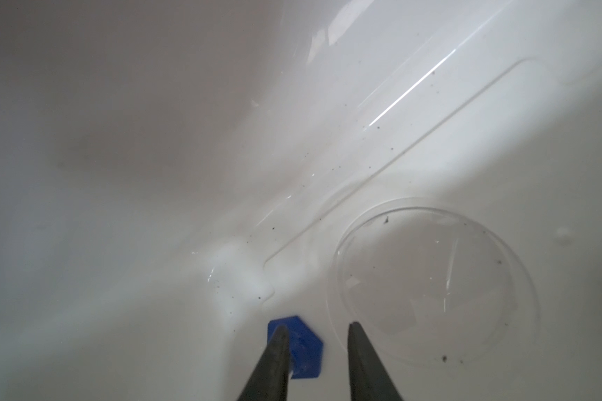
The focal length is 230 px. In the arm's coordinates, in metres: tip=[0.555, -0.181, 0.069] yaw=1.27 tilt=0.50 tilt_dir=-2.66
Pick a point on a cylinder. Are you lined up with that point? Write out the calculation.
Cylinder: pixel (304, 348)
Going straight down, the gripper lands at: (343, 285)
Offset right in the picture: about -0.024 m
Offset up in the picture: about -0.041 m
Picture right, in the arm's axes = (cos(yaw), sin(yaw)) = (cos(1.27), sin(1.27)) = (0.296, 0.955)
Picture up, in the arm's axes = (-sin(yaw), cos(yaw)) = (-0.955, 0.296)
Move = offset right * picture right + offset up * picture up = -0.024 * (0.296, 0.955) + (-0.041) * (-0.955, 0.296) = (0.032, -0.035) m
New position = tip + move = (0.555, -0.181) + (0.032, -0.035) = (0.587, -0.216) m
Length of the move = sqrt(0.032^2 + (-0.035)^2) = 0.047 m
Lined up (within 0.02 m)? 0.047 >= 0.02, so no
